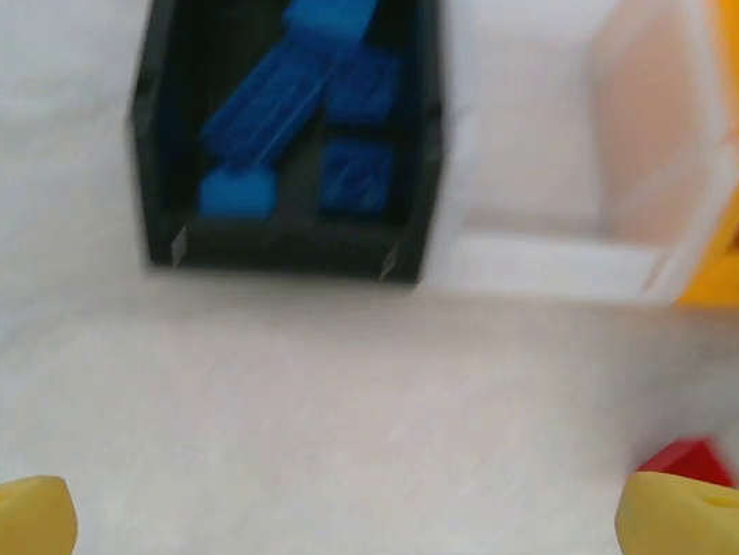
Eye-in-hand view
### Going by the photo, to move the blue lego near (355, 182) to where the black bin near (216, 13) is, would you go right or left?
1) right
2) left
2) left

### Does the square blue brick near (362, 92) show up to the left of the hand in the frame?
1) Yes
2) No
2) No

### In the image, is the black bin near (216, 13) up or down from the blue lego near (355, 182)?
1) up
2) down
1) up

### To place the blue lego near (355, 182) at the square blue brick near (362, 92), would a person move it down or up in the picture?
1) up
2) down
1) up

